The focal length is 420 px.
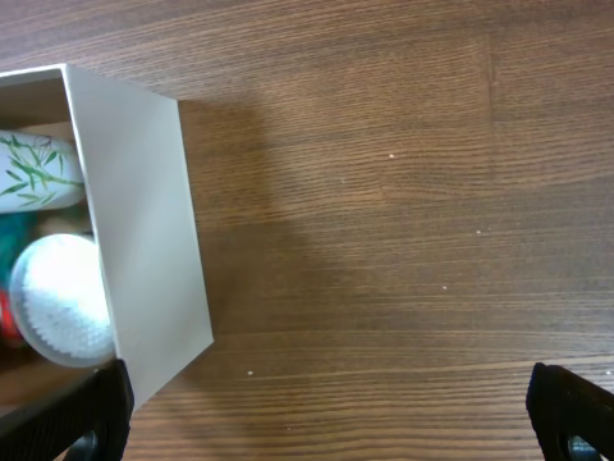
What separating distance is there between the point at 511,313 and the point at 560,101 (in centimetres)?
14.3

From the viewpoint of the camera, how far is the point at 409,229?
0.284 m

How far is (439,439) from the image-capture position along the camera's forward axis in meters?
0.298

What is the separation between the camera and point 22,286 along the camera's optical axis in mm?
261

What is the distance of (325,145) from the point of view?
0.290m

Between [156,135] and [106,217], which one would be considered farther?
[156,135]

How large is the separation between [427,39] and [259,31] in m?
0.116

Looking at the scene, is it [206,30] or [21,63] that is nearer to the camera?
[206,30]

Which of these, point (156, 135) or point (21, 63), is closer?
point (156, 135)

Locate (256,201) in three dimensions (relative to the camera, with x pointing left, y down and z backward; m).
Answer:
(0.036, -0.021, -0.306)

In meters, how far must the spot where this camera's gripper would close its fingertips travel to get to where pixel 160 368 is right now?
0.196

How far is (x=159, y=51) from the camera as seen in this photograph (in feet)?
1.013

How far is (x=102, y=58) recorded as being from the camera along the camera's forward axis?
1.048 ft

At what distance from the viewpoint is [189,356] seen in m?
0.293

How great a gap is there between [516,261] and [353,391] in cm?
15.0

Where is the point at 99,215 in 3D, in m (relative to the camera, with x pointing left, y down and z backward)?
(0.106, -0.008, -0.221)

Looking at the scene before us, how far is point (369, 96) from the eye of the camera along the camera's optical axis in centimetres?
27.9

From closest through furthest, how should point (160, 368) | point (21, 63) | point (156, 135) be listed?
point (160, 368) < point (156, 135) < point (21, 63)

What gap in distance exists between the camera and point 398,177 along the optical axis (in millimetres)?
281

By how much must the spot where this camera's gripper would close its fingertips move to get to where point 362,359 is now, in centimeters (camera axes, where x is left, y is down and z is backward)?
(-3.4, 6.0, -20.9)

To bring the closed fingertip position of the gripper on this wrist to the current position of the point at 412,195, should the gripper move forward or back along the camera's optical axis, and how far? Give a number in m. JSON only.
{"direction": "forward", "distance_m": 0.186}

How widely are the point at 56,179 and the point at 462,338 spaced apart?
286 millimetres

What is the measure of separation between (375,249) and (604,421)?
0.739ft

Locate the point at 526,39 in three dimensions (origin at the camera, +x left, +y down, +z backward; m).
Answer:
(-0.140, -0.122, -0.252)

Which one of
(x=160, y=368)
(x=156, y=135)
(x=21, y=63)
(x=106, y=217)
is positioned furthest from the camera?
(x=21, y=63)

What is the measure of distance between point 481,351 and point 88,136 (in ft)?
0.907

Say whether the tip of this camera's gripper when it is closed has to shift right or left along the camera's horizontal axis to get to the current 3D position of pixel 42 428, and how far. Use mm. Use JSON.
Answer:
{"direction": "left", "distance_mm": 50}
